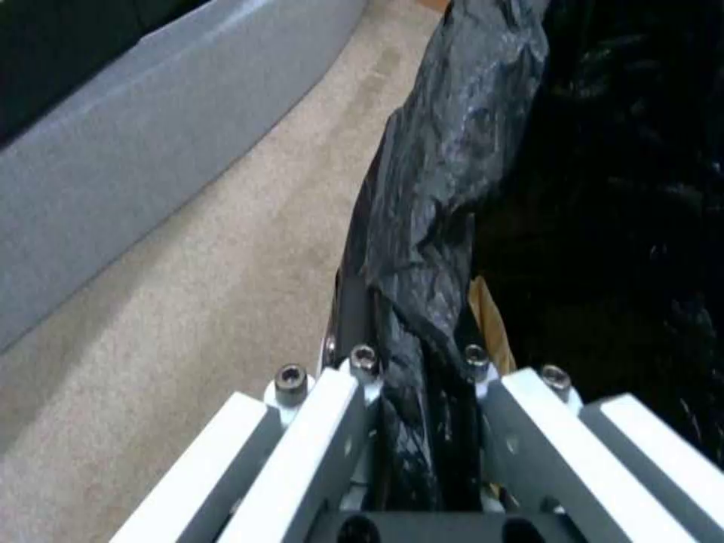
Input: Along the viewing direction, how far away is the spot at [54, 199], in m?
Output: 0.408
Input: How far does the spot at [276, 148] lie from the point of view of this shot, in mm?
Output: 661
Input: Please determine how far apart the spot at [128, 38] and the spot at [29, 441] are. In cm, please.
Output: 36.0
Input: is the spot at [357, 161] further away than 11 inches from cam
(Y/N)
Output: Y
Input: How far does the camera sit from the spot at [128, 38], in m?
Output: 0.428
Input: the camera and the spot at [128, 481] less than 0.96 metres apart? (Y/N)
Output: Y
